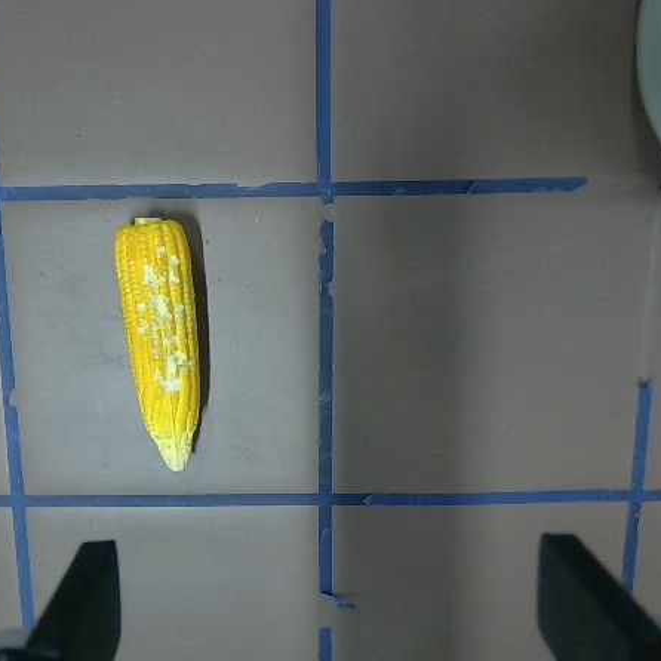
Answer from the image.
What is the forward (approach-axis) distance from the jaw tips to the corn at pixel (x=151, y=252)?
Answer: 30.0 centimeters.
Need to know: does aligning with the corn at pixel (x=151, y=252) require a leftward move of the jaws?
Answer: Yes.
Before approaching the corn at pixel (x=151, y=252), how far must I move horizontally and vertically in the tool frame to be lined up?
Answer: 9.2 centimeters to the left; 6.0 centimeters up.
